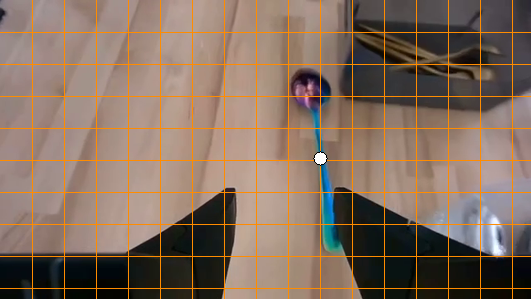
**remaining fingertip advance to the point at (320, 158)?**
Around 160 mm.

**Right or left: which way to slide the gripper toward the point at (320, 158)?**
Right.

